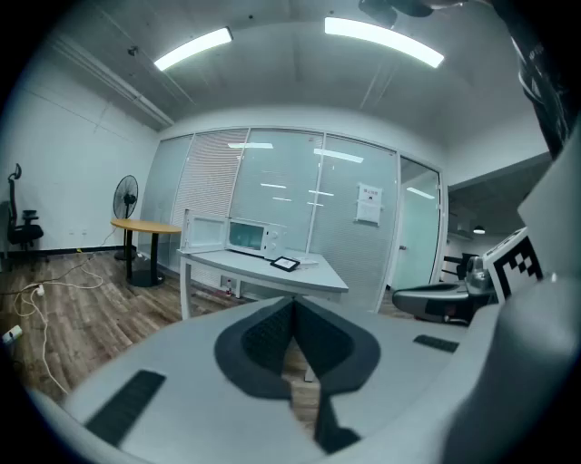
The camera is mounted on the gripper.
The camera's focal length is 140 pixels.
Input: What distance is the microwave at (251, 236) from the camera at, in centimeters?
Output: I'd say 98.9cm.
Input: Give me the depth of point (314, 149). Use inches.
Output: Somewhere near 63.4in.
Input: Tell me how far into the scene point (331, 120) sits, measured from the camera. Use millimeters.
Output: Estimated at 1600mm.
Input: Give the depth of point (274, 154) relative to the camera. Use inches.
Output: It's 65.1in away.
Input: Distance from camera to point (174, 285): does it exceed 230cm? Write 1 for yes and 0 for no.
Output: 0
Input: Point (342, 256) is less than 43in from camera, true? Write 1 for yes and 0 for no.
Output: 0
